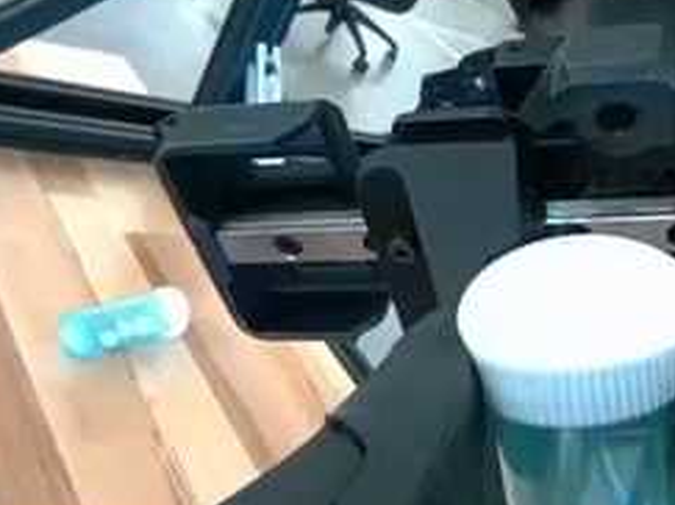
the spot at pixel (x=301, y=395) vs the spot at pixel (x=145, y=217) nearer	The spot at pixel (x=301, y=395).
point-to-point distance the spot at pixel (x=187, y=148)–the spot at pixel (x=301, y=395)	14.0 inches.
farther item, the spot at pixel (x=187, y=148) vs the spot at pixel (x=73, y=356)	The spot at pixel (x=73, y=356).
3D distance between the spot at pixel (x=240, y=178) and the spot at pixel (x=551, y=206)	2.7 inches.
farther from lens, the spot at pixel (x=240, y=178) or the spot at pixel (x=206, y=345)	The spot at pixel (x=206, y=345).
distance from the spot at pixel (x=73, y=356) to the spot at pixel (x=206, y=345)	3.0 inches.
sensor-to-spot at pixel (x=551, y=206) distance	6.7 inches.
